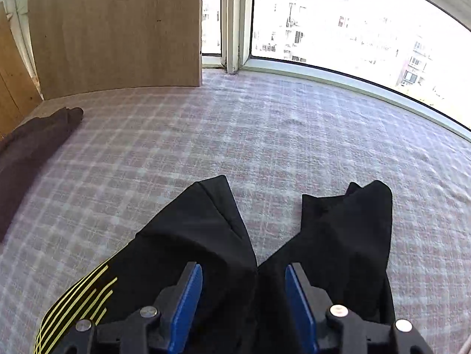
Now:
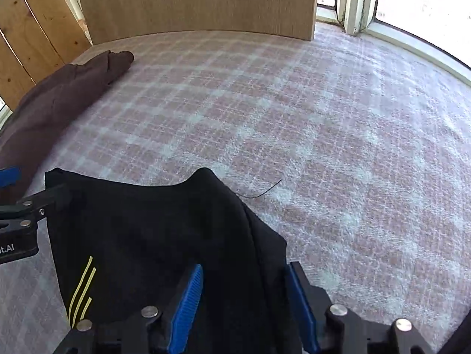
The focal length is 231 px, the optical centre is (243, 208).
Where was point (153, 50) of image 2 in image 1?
[96, 106]
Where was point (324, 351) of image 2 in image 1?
on the gripper
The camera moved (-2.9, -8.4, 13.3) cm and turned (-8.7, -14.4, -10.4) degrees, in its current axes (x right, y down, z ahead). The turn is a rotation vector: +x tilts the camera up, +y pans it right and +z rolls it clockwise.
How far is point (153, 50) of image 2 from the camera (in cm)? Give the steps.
In image 1: (96, 106)
Lens distortion: too large to triangulate
Depth by eye: about 27.5 cm
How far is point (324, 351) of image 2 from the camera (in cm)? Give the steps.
In image 1: it moves with the camera, so can't triangulate
Depth by eye: about 6.2 cm
